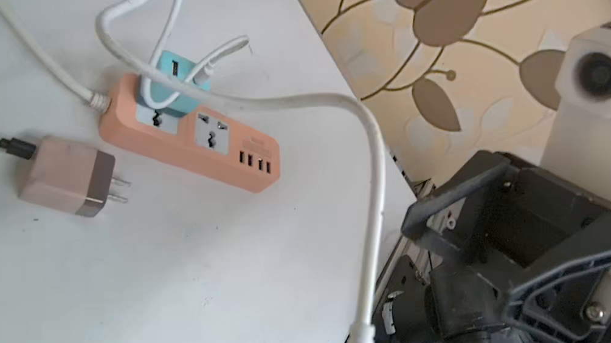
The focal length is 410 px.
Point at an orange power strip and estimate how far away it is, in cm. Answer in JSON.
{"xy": [205, 142], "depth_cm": 35.6}
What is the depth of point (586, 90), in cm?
21.3
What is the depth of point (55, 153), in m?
0.27
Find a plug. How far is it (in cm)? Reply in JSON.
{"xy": [67, 178], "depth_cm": 27.0}
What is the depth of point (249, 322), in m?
0.36
